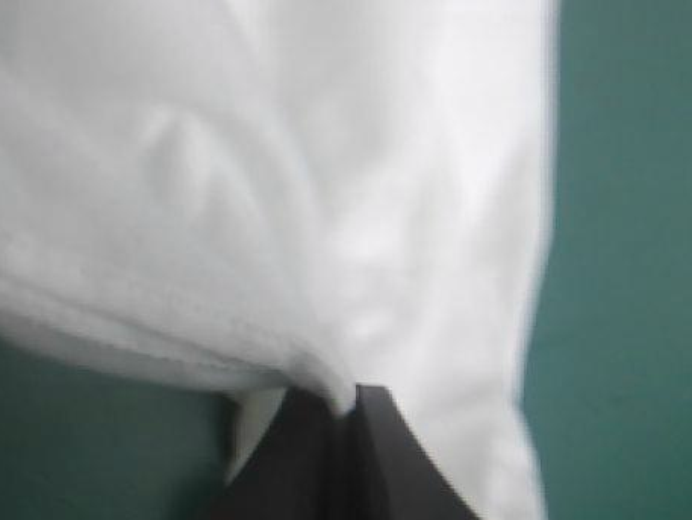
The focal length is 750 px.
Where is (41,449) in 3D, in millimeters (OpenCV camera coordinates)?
(-73, 45, 180)

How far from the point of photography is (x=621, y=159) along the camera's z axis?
217mm

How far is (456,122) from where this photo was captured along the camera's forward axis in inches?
7.22

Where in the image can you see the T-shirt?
[227, 143]

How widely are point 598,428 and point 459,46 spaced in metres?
0.143

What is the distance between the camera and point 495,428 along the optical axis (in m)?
0.221

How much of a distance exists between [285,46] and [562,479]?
0.177m

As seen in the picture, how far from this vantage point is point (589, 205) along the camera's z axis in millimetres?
219

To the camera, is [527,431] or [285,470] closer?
[285,470]

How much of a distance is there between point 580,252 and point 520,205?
0.036 m

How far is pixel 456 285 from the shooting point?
196mm

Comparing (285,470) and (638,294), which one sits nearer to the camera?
(285,470)

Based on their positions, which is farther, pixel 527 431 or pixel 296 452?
pixel 527 431

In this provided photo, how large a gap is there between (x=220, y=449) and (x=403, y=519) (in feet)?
0.409

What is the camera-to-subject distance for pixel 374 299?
18.5 centimetres

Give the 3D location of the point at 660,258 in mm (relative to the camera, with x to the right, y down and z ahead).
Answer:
(97, -1, 235)

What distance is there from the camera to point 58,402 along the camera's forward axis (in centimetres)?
17.5

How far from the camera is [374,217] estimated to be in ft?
0.586
